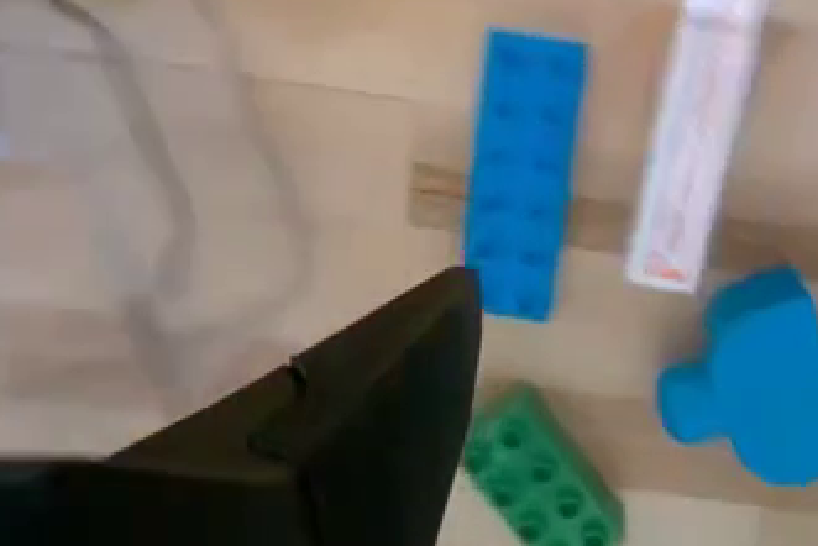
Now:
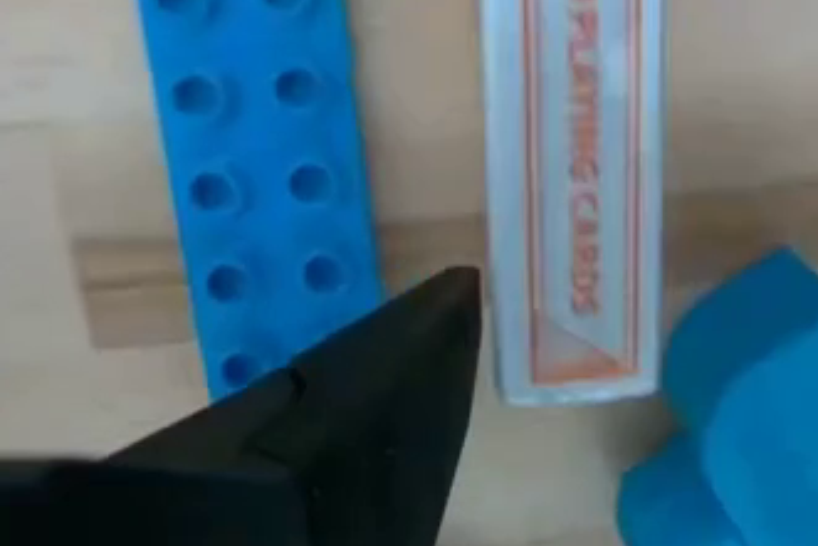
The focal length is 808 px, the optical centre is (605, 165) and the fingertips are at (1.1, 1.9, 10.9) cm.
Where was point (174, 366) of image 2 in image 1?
[443, 243]
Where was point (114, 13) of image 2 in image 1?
[468, 56]
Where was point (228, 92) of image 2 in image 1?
[517, 111]
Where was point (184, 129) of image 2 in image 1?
[493, 125]
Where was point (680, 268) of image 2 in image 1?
[725, 258]
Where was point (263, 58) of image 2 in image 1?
[537, 97]
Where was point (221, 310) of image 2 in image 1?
[481, 218]
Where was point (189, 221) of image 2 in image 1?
[479, 170]
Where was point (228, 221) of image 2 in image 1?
[498, 175]
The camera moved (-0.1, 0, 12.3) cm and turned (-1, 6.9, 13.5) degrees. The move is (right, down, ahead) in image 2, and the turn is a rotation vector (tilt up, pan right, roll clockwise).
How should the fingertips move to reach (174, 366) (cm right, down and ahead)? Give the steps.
In image 1: (443, 243)
Lens distortion: small
Corrected for the turn = (443, 243) rotated by (1, -6.9, -13.5) degrees = (362, 279)
Shift in x = 362 - 174 = 188 px
Pixels from centre = 362 - 605 = -243 px
Depth = (focal length × move right - pixels from centre × move ahead) / shift = (808 × (-0.1) - (-243) × 12.3) / 188 = (-80.8 - (-2988.9)) / 188 = 2908.1 / 188 = 15.5 cm
Right of the camera = (x - centre x) × depth / focal length = (174 - 605) × 15.5 / 808 = -8.3 cm
Down from the camera = (y - centre y) × depth / focal length = (366 - 165) × 15.5 / 808 = 3.9 cm
Offset = (right, down, depth) - fingertips = (-8.3, 3.9, 15.5) - (1.1, 1.9, 10.9) = (-9.4, 2.0, 4.6) cm
Would the fingertips close on that exact spot? no
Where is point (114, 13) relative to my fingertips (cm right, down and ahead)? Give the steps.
In image 1: (468, 56)
Lens distortion: small
Corrected for the turn = (468, 56) rotated by (1, -6.9, -13.5) degrees = (341, 86)
Shift in x = 341 - 114 = 227 px
Pixels from centre = 341 - 605 = -264 px
Depth = (focal length × move right - pixels from centre × move ahead) / shift = (808 × (-0.1) - (-264) × 12.3) / 227 = (-80.8 - (-3247.2)) / 227 = 3166.4 / 227 = 13.9 cm
Right of the camera = (x - centre x) × depth / focal length = (114 - 605) × 13.9 / 808 = -8.4 cm
Down from the camera = (y - centre y) × depth / focal length = (13 - 165) × 13.9 / 808 = -2.6 cm
Offset = (right, down, depth) - fingertips = (-8.4, -2.6, 13.9) - (1.1, 1.9, 10.9) = (-9.5, -4.5, 3.0) cm
Would the fingertips close on that exact spot? no
